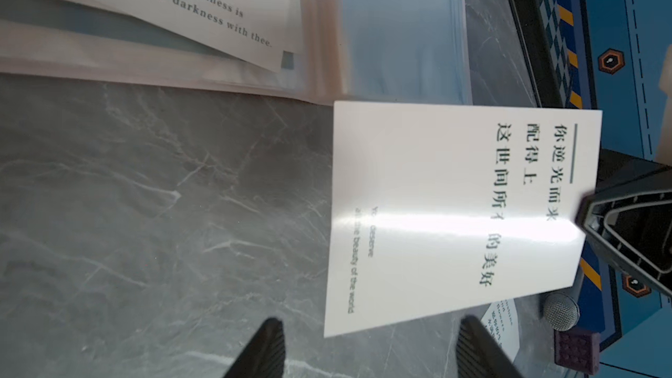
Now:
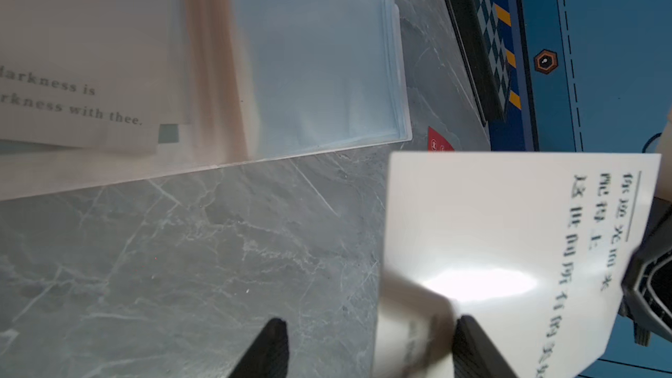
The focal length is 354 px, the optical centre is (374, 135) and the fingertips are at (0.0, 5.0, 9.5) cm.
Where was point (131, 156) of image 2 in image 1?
[261, 73]
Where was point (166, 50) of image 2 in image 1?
out of view
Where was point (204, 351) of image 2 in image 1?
[300, 256]
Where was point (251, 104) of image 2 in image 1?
[346, 50]
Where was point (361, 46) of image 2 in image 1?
[433, 19]
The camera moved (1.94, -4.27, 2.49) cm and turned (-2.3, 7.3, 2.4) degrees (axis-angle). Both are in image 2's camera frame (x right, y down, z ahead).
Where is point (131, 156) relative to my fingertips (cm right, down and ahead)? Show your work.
In image 1: (261, 73)
Lens distortion: small
Corrected for the turn = (261, 73) rotated by (2.3, -7.3, -2.4) degrees = (205, 61)
Disparity in y = 61 − 156 = -95 px
Pixels from centre = 61 − 135 = -74 px
Depth = (focal length × move down − pixels from centre × move ahead) ÷ disparity = (354 × (-4.27) − (-74) × 2.49) ÷ (-95) = (-1511.58 − (-184.26)) ÷ (-95) = -1327.32 ÷ (-95) = 14.0 cm
Right of the camera = (x − centre x) × depth ÷ focal length = (131 − 374) × 14.0 ÷ 354 = -9.6 cm
Down from the camera = (y − centre y) × depth ÷ focal length = (156 − 135) × 14.0 ÷ 354 = 0.8 cm
From the fingertips = (right, down, depth) − fingertips = (-9.6, 0.8, 14.0) − (0.0, 5.0, 9.5) = (-9.6, -4.2, 4.5) cm
Between the fingers? no
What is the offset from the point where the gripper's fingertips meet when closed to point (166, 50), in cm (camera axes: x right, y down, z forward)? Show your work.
In image 1: out of view, so can't triangulate
Depth ≈ 15.9 cm
Right of the camera ≈ -9.4 cm
Down from the camera ≈ -3.6 cm
From the fingertips = (right, down, depth) − fingertips = (-9.4, -3.6, 15.9) − (0.0, 5.0, 9.5) = (-9.4, -8.6, 6.4) cm
Between the fingers? no
